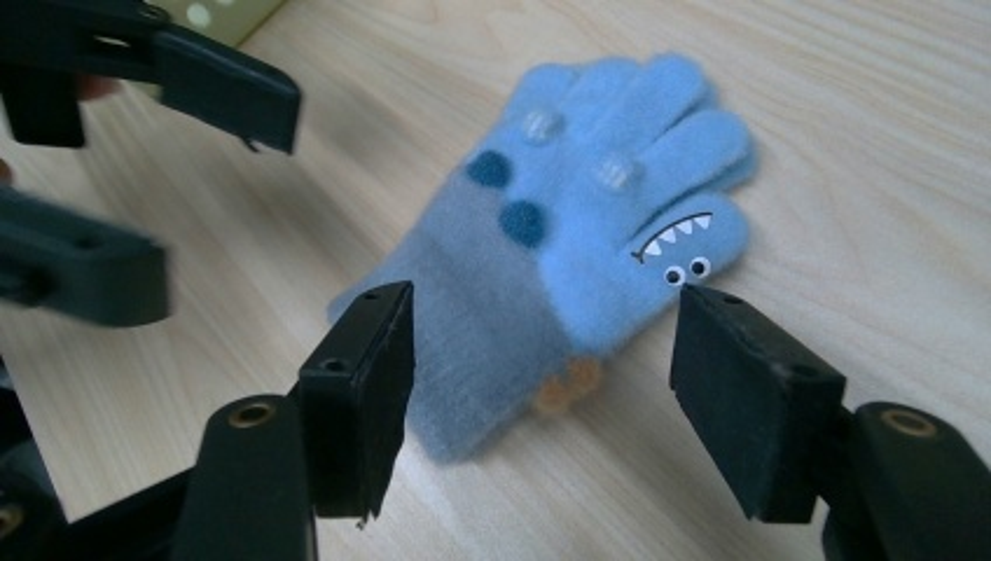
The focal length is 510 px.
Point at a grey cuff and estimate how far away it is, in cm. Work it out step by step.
Position in the image: (468, 307)
Edges: (402, 241), (523, 407)
Apparent span = sqrt((523 - 402)**2 + (407 - 241)**2) = 205 px
Real span ~ 6.2 cm
Depth = focal length * real span / apparent span = 510 * 6.2 / 205 = 15.4 cm
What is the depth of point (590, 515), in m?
0.134
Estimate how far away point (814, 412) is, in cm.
6.8
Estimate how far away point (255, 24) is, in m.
0.245
